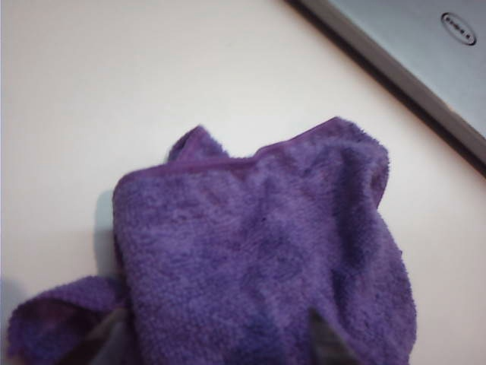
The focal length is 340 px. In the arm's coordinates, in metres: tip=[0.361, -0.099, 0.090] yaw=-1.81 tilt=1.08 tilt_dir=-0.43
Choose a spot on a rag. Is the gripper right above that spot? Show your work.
Rag: at (266, 259)
Going straight down, the gripper lands at: (198, 331)
Gap right in the picture ≈ 0.028 m
Gap up in the picture ≈ 0.032 m
Picture right, in the arm's axes = (cos(yaw), sin(yaw)) = (cos(-1.81), sin(-1.81)) = (-0.237, -0.972)
Picture up, in the arm's axes = (-sin(yaw), cos(yaw)) = (0.972, -0.237)
Move = gap right × picture right + gap up × picture up = 0.028 × (-0.237, -0.972) + 0.032 × (0.972, -0.237) = (0.024, -0.035) m
New position = tip + move = (0.361, -0.099) + (0.024, -0.035) = (0.385, -0.134) m
Length of the move = √(0.024² + (-0.035)²) = 0.042 m
Lined up (within 0.02 m)? 0.042 ≥ 0.02, so no
